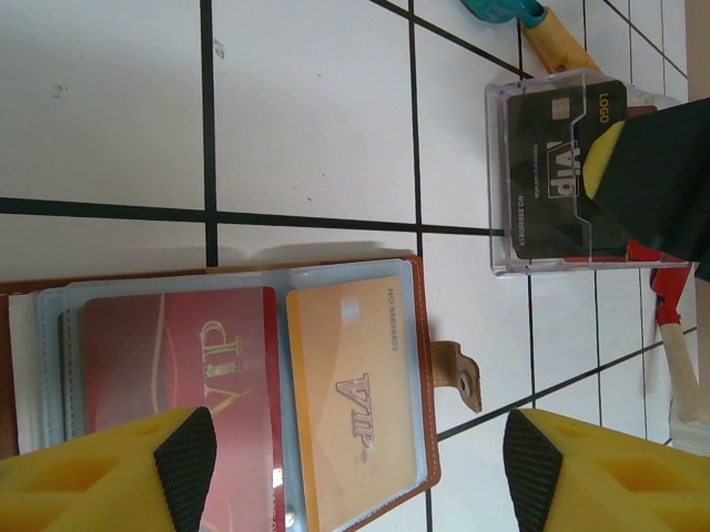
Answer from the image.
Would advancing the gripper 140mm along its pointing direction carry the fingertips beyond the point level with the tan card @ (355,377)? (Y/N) Y.
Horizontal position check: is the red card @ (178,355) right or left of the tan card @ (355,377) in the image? left
